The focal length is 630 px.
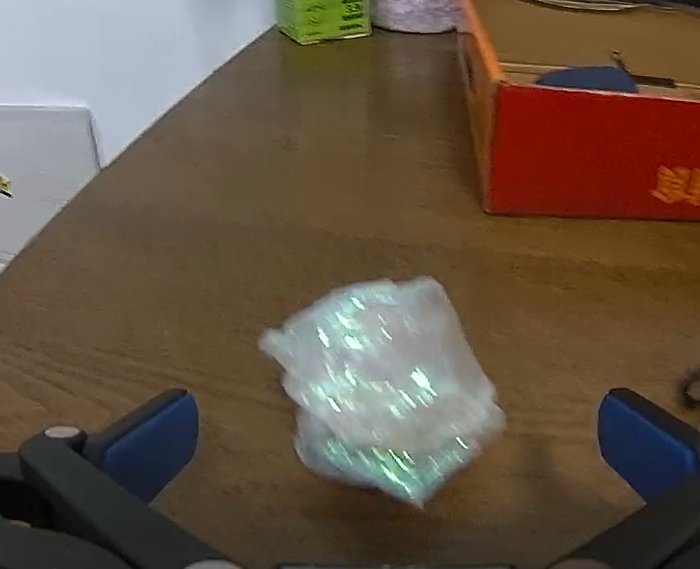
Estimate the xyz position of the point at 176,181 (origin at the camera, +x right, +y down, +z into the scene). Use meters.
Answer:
(-0.102, -0.059, 0.355)

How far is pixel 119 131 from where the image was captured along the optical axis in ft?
2.86

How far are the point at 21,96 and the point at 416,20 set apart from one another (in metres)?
0.67

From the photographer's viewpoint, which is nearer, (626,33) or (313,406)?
(313,406)

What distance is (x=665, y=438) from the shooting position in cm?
10.5

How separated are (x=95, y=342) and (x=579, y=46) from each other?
42.0 cm

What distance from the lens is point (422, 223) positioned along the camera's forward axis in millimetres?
311

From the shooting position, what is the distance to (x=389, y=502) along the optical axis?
189 mm

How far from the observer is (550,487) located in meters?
0.19

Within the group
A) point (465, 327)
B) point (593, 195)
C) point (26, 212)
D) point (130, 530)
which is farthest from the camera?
point (26, 212)

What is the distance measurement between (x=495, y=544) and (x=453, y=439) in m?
0.04

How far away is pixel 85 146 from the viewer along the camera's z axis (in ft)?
2.95

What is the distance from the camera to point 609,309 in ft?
0.83

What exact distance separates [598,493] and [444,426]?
0.07 meters

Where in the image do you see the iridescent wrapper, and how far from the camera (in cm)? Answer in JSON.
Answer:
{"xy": [390, 390], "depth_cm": 15.5}

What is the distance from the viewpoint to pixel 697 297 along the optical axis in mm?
256

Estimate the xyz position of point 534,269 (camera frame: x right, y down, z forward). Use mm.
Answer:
(84, -6, 279)
